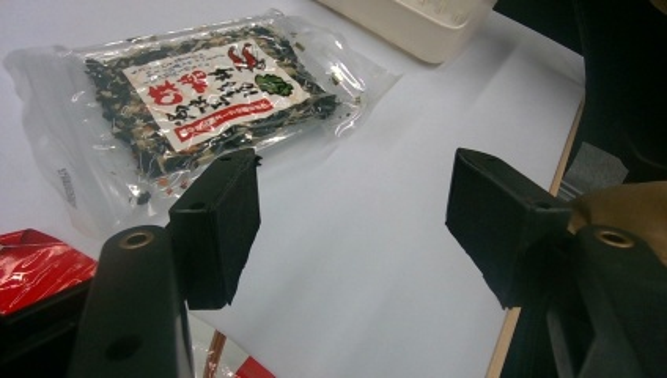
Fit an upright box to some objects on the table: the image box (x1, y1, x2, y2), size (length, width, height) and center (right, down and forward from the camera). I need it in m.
- clear plastic food packet: [5, 9, 398, 238]; [0.268, 0.186, 0.022]; [-0.096, -0.086, 0.287] m

